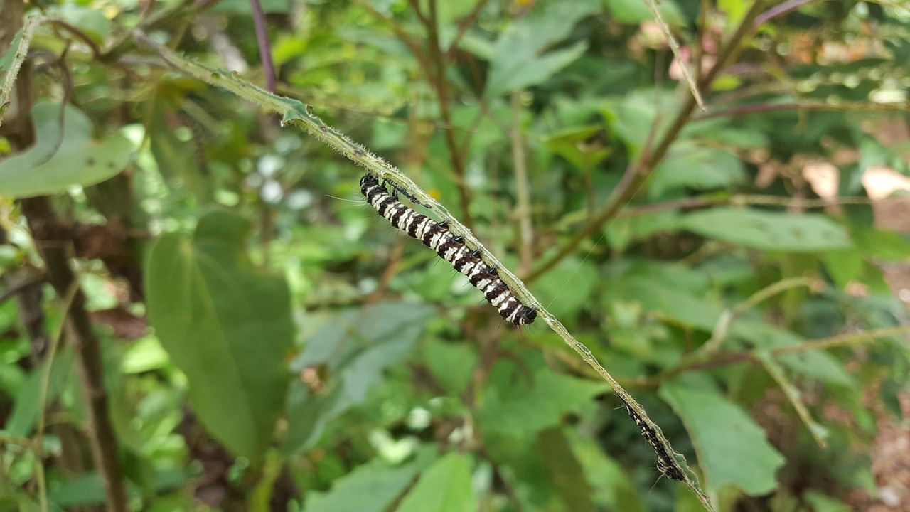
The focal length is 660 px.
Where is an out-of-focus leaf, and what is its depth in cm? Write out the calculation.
Position in the image: (222, 330)
Endpoints: (200, 219), (259, 457)
Apparent size = √((259 - 200)² + (457 - 219)²) = 245 px
True size ≈ 8.0 cm
Depth = focal length · true size / apparent size = 660 · 8.0 / 245 = 21.6 cm
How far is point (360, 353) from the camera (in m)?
0.268
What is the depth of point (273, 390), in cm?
22.0
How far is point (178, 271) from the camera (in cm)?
20.9
